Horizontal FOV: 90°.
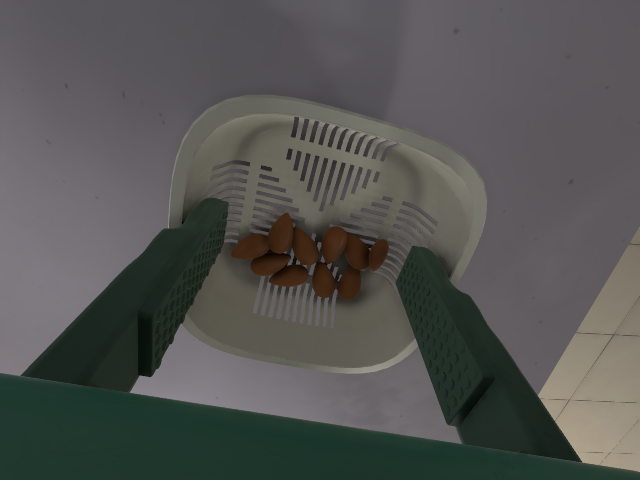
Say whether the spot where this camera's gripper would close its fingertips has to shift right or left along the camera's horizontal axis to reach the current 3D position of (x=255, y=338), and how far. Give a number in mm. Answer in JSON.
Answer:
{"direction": "left", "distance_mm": 31}

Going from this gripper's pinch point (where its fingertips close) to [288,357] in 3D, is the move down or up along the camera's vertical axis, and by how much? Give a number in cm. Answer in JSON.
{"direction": "down", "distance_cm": 5.6}

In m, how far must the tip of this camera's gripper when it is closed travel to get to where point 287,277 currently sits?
0.035

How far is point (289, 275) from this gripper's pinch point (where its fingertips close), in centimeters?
3.3

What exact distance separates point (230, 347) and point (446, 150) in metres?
0.123

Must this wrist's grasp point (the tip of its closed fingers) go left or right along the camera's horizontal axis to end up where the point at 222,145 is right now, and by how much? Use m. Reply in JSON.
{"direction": "left", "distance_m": 0.039}

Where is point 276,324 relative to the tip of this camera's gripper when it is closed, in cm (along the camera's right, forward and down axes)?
(-2.2, 2.0, 4.4)

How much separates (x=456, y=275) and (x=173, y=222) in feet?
0.369

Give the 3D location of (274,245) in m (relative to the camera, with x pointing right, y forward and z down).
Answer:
(-0.023, 0.160, 0.003)

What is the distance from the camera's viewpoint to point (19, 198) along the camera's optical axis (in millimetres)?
195

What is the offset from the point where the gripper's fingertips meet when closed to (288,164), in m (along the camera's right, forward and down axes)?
(-0.014, 0.004, -0.036)

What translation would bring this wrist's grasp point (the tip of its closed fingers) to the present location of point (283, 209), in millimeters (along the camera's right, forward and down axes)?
(-18, 15, -16)

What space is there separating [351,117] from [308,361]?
112 millimetres

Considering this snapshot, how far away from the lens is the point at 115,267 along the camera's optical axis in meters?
0.219

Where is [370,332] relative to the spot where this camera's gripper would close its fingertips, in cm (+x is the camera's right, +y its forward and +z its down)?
(2.8, 2.3, 4.9)

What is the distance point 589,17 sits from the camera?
0.154 metres

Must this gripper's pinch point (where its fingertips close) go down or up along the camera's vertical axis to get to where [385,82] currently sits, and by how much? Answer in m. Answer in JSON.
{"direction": "up", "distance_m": 0.083}

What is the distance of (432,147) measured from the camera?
0.105 metres

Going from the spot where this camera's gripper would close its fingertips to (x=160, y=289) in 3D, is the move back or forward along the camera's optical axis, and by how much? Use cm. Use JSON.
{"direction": "back", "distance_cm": 6.8}

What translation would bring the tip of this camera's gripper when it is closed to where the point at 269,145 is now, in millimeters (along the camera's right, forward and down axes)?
(-22, 0, -44)
